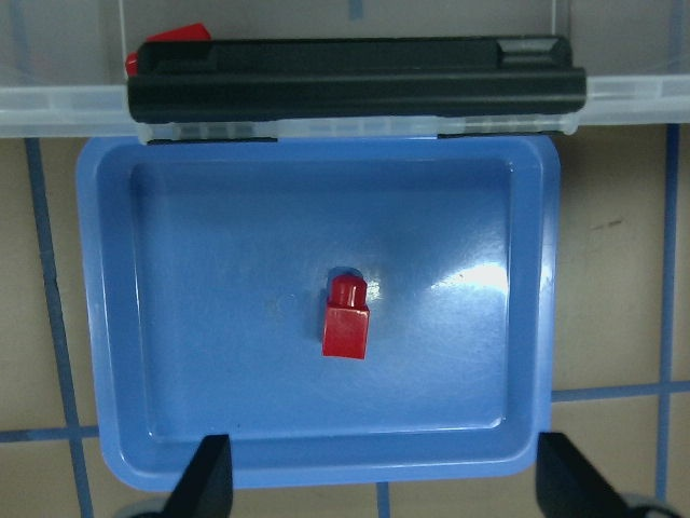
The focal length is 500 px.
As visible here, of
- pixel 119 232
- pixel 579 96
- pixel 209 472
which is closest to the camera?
pixel 209 472

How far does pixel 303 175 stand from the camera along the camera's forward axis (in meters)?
0.37

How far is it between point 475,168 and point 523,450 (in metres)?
0.22

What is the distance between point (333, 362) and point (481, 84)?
253 millimetres

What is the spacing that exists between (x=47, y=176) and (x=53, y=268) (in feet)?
0.22

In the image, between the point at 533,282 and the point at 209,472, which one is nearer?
the point at 209,472

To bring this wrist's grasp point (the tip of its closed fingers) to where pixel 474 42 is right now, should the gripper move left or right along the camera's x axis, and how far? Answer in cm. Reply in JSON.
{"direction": "right", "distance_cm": 3.9}

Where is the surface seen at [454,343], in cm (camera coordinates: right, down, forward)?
(8.3, 6.7, 39.2)

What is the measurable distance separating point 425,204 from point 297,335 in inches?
5.50

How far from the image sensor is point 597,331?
0.40m

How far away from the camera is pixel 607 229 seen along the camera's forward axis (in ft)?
1.26

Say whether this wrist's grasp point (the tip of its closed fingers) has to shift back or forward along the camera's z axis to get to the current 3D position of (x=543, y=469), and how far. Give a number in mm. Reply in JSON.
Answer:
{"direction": "back", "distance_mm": 20}

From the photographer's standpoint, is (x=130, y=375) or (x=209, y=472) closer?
(x=209, y=472)

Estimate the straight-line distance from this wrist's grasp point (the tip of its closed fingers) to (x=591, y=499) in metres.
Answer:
0.06

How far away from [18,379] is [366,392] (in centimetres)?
26.8

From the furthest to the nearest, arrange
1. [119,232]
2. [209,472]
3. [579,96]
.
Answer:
[119,232], [579,96], [209,472]

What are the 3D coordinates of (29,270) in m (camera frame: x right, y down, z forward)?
(-0.238, 0.009, 0.370)

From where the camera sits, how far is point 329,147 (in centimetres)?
35.6

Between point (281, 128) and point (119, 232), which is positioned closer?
point (281, 128)

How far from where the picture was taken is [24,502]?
398 mm

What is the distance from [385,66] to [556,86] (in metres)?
0.07

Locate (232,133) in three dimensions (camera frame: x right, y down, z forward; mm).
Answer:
(-48, -51, 205)

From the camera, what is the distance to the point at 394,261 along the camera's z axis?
380mm

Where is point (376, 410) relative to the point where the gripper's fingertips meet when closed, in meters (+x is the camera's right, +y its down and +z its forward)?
(0.010, 0.062, 0.237)

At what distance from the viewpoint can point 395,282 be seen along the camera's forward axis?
15.07 inches

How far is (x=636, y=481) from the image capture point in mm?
420

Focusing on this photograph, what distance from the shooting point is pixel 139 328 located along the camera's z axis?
37.7cm
